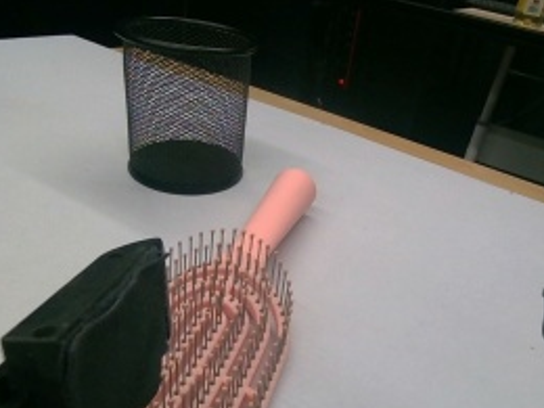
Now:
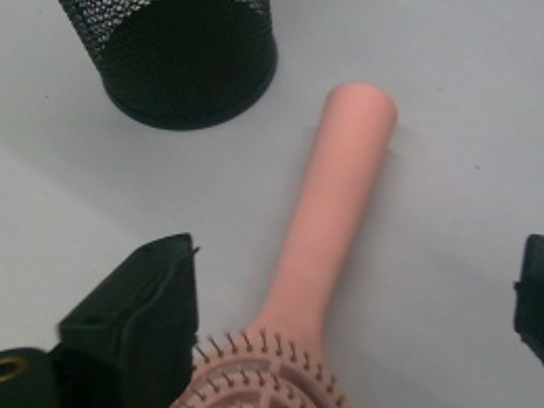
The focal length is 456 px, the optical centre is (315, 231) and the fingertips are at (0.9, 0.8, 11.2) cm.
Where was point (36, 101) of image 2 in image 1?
[79, 171]
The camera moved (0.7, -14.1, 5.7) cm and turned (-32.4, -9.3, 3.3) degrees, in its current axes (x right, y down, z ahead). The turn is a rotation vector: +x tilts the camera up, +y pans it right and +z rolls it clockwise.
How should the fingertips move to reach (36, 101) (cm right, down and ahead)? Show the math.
Match in image 1: (79, 171)
Lens distortion: small
With the camera's turn undone = (79, 171) rotated by (32.4, 9.3, -3.3) degrees = (108, -114)
Parallax in y = -114 − 101 = -215 px
Pixels from centre = -114 − 231 = -345 px
Depth = (focal length × move down − pixels from centre × move ahead) / parallax = (456 × (-14.1) − (-345) × 5.7) / (-215) = (-6429.6 − (-1966.5)) / (-215) = -4463.1 / (-215) = 20.8 cm
Right of the camera ≈ -12.9 cm
Down from the camera ≈ -6.0 cm
Offset = (right, down, depth) − fingertips = (-12.9, -6.0, 20.8) − (0.9, 0.8, 11.2) = (-13.8, -6.8, 9.6) cm
Between the fingers? no
